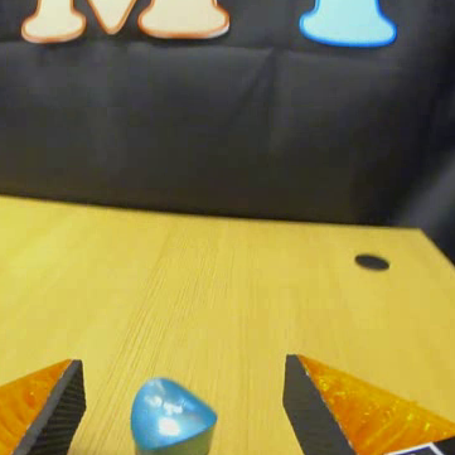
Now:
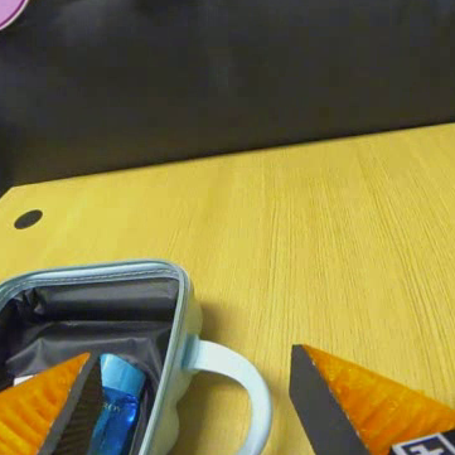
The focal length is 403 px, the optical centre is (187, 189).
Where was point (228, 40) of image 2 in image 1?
[91, 105]
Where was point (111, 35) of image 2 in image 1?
[11, 78]
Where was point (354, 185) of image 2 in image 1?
[144, 246]
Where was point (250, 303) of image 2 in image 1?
[0, 301]
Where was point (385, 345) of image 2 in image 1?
[71, 359]
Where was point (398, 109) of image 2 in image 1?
[224, 195]
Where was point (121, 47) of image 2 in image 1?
[12, 90]
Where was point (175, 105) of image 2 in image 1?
[38, 148]
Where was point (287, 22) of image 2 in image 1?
[142, 100]
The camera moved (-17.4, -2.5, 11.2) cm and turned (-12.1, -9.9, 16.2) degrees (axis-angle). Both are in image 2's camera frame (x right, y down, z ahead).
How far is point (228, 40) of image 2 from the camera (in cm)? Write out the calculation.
In image 1: (91, 105)
Lens distortion: too large to triangulate
Depth ≈ 55.3 cm
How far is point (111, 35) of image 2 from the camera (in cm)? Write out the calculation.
In image 1: (11, 78)
Lens distortion: too large to triangulate
Depth ≈ 56.2 cm
